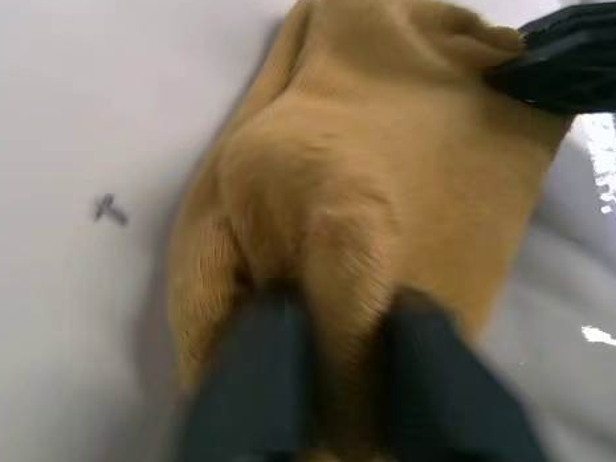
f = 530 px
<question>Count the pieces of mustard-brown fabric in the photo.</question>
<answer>There is one piece of mustard-brown fabric.</answer>
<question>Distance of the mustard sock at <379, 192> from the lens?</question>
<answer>The camera's distance to the mustard sock at <379, 192> comes out to 90 millimetres.</answer>
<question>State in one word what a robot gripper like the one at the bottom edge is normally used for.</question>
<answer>Grasping</answer>
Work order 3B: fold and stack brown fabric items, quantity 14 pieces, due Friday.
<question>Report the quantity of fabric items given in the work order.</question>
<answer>The work order gives a quantity of 14 pieces.</answer>
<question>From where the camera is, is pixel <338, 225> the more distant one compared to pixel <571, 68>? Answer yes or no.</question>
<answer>No</answer>
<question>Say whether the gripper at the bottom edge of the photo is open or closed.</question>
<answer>The gripper is open, with a gap between its fingers.</answer>
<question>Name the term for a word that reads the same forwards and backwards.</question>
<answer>A palindrome</answer>
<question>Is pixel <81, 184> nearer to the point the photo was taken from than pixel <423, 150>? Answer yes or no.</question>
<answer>Yes</answer>
